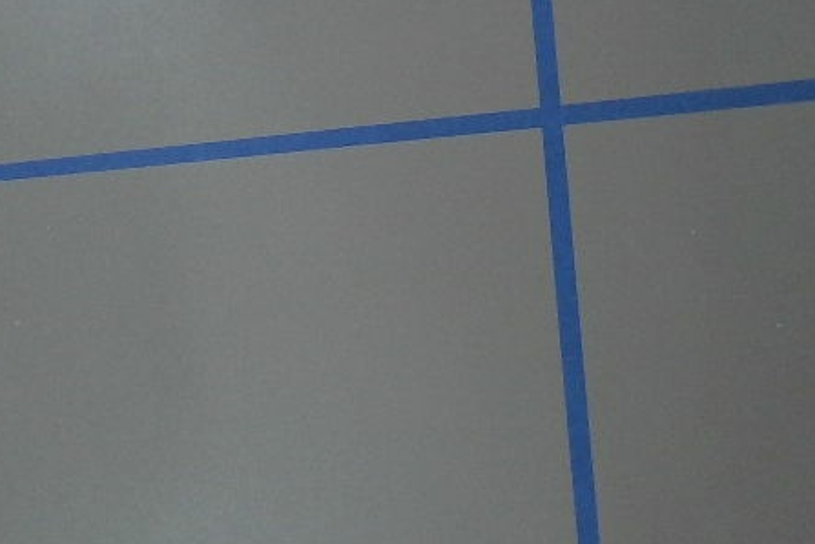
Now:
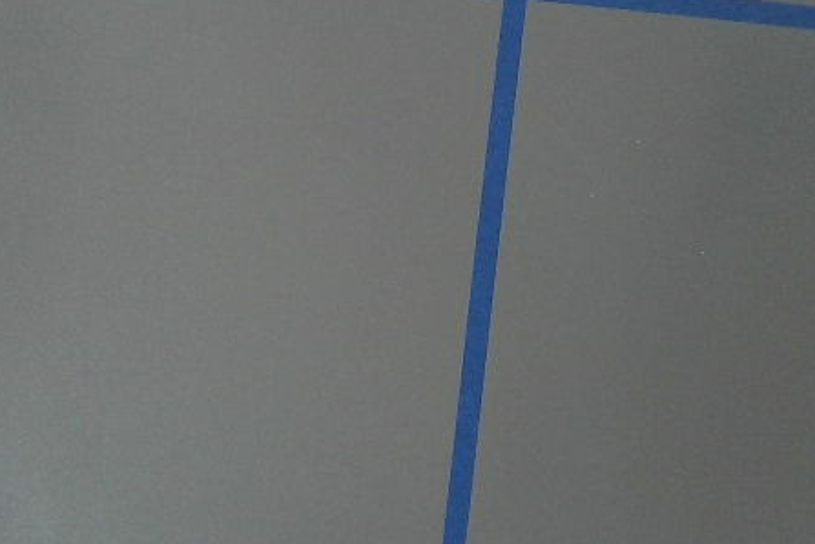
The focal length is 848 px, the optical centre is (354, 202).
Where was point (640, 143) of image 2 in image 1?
[694, 233]
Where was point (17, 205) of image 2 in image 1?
[174, 374]
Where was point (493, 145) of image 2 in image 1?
[557, 258]
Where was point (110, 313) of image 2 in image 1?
[260, 453]
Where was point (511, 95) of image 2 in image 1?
[565, 212]
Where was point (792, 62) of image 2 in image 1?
out of view
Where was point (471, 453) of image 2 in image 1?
[592, 541]
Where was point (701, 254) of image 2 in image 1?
[774, 327]
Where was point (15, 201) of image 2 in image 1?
[172, 371]
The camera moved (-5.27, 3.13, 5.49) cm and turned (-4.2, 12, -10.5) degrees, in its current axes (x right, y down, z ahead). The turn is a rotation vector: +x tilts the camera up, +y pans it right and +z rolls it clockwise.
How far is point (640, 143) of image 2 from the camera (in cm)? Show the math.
In image 1: (694, 233)
Lens distortion: small
Without the rotation = (694, 233) rotated by (4.2, -12, 10.5) degrees = (497, 213)
Shift in x = 497 - 640 = -143 px
Pixels from centre = 497 - 354 = 143 px
Depth = (focal length * move right - pixels from centre * move ahead) / shift = (848 * (-5.27) - 143 * 5.49) / (-143) = (-4468.96 - 785.07) / (-143) = -5254.03 / (-143) = 36.7 cm
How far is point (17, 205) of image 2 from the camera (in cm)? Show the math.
In image 1: (174, 374)
Lens distortion: small
Without the rotation = (174, 374) rotated by (4.2, -12, 10.5) degrees = (-44, 266)
Shift in x = -44 - 17 = -61 px
Pixels from centre = -44 - 354 = -398 px
Depth = (focal length * move right - pixels from centre * move ahead) / shift = (848 * (-5.27) - (-398) * 5.49) / (-61) = (-4468.96 - (-2185.02)) / (-61) = -2283.94 / (-61) = 37.4 cm
